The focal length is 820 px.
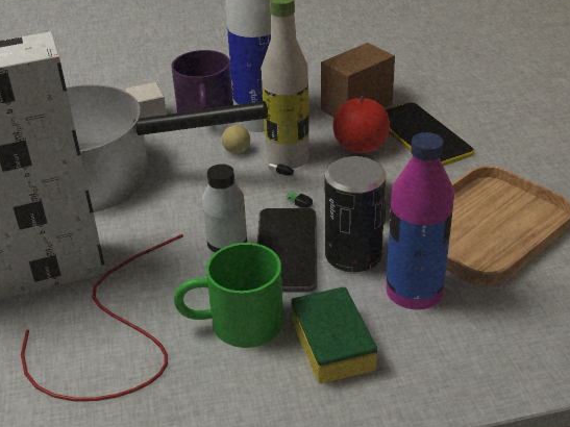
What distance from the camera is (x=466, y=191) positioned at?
105.7 centimetres

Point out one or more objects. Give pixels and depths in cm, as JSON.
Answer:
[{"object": "box", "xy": [356, 77], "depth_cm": 115.7}, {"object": "phone", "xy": [292, 245], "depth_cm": 97.5}, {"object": "bottle", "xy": [420, 227], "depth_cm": 82.7}]

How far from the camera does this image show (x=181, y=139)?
3.874ft

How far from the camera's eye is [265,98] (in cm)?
106.3

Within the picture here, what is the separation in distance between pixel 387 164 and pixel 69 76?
564 millimetres

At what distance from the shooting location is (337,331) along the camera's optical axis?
82.9cm

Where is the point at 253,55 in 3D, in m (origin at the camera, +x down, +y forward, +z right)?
(-0.214, 1.113, -0.042)

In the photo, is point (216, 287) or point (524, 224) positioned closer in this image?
point (216, 287)

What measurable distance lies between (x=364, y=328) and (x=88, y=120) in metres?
0.539

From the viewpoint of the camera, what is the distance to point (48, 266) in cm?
92.3

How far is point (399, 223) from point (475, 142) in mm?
363

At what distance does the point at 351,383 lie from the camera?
2.686ft

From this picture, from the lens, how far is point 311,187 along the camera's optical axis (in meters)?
1.078

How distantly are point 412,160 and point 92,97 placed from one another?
1.691 ft

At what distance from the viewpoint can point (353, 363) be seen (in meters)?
0.813

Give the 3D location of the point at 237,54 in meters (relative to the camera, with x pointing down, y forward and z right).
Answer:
(-0.217, 1.122, -0.066)
